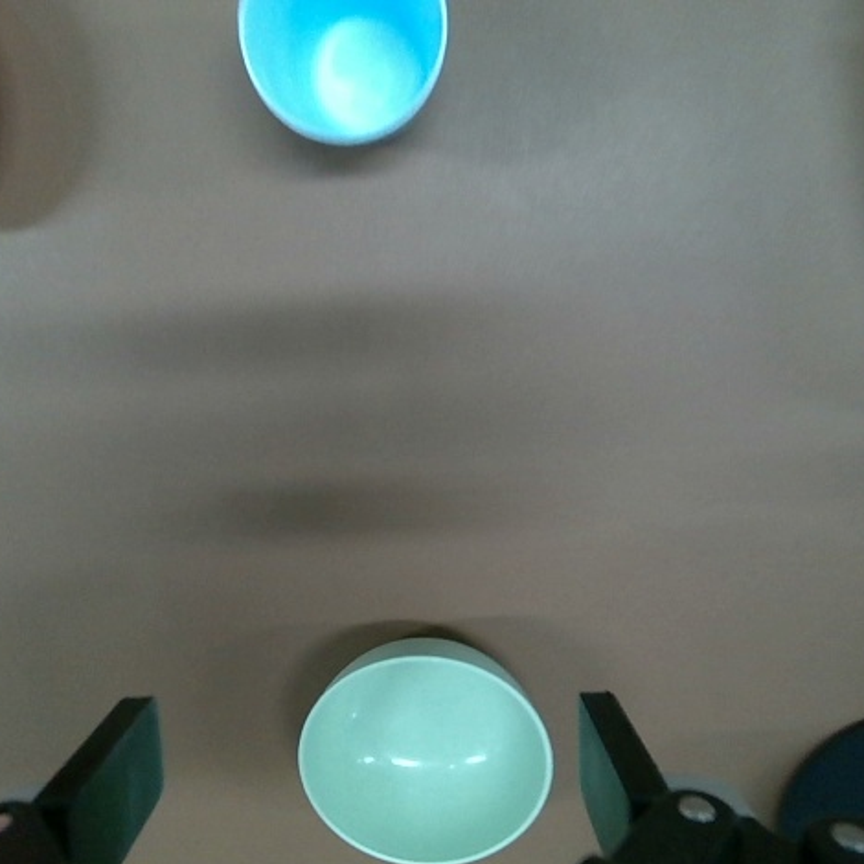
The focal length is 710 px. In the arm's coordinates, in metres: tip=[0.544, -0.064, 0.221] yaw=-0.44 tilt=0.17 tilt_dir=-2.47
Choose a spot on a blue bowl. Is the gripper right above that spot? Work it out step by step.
Blue bowl: pixel (346, 68)
Going straight down, the gripper lands at: (424, 444)
Offset right in the picture ≈ -0.035 m
Offset up in the picture ≈ 0.184 m
Picture right, in the arm's axes = (cos(yaw), sin(yaw)) = (cos(-0.44), sin(-0.44)) = (0.905, -0.426)
Picture up, in the arm's axes = (-sin(yaw), cos(yaw)) = (0.426, 0.905)
Move = offset right × picture right + offset up × picture up = -0.035 × (0.905, -0.426) + 0.184 × (0.426, 0.905) = (0.047, 0.181) m
Target = tip + move = (0.544, -0.064) + (0.047, 0.181) = (0.591, 0.117) m
Length of the move = √(0.047² + 0.181²) = 0.187 m
Lined up (within 0.02 m)? 0.187 ≥ 0.02, so no
